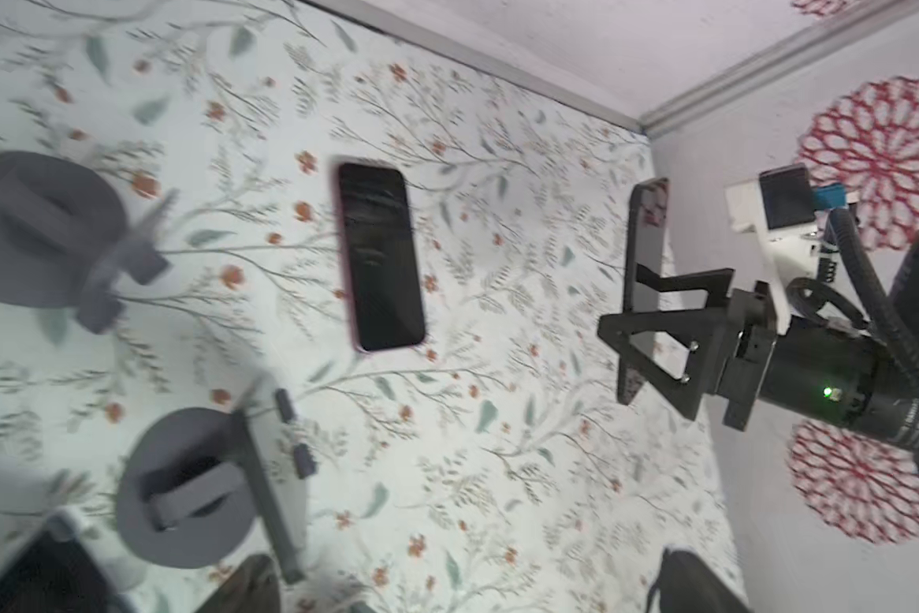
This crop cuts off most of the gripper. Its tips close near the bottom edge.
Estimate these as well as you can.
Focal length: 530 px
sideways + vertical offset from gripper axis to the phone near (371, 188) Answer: 8.2 centimeters left, 4.5 centimeters down
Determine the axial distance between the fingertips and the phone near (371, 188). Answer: 36.7 centimeters
